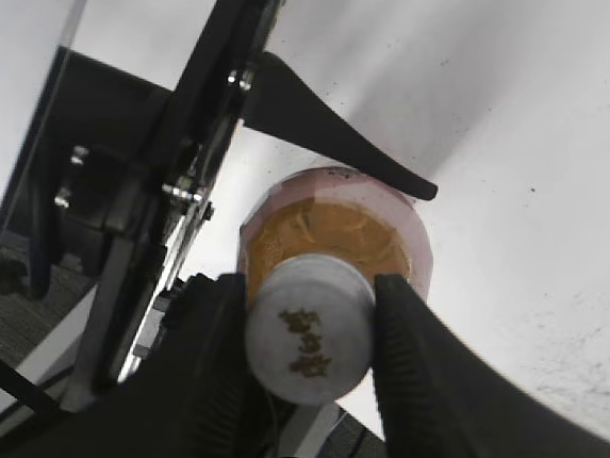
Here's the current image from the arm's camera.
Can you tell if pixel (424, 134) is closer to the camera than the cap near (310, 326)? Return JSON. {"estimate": false}
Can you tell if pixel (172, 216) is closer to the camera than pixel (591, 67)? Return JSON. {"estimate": true}
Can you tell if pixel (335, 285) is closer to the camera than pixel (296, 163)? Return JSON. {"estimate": true}
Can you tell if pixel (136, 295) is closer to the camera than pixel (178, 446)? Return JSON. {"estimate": false}
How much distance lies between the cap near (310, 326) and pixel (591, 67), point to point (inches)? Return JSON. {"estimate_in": 10.1}
